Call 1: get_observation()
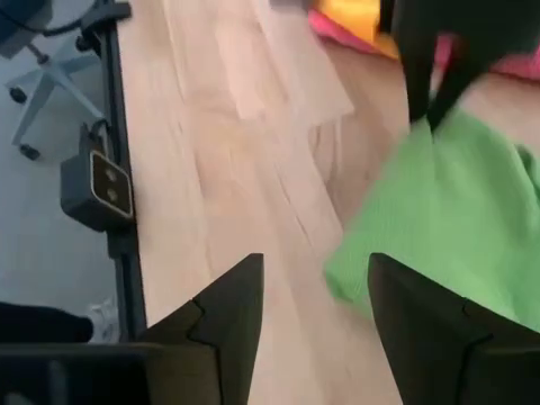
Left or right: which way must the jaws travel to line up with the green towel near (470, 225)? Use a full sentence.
To center on the green towel near (470, 225), the arm must translate right.
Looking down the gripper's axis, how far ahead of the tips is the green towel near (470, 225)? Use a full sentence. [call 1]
In the gripper's forward direction, the gap from the tips to the green towel near (470, 225) measures 11.8cm.
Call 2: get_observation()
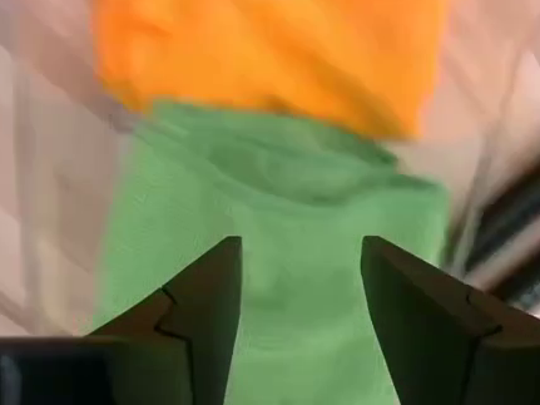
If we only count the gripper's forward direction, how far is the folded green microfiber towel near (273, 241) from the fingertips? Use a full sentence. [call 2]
Only counting the approach direction, the folded green microfiber towel near (273, 241) is forward of the fingertip plane by 11.5cm.
